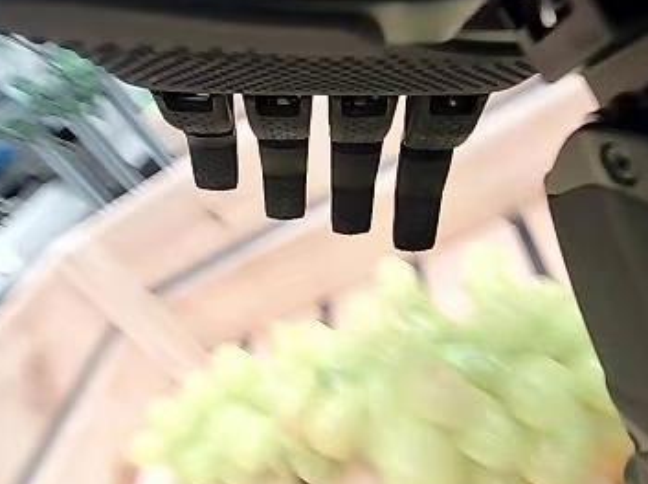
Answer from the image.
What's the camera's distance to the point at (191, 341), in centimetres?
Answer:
Approximately 40.6 centimetres.
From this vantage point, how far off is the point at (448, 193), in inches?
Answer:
Depth: 13.3 inches.
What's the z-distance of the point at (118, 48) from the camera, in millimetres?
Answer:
It's 68 millimetres away.
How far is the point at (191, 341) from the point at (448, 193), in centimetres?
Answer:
The distance is about 21.2 centimetres.
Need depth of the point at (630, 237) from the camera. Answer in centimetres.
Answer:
The camera is 6.6 centimetres from the point at (630, 237).
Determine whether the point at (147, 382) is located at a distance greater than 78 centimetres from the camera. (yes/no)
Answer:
no
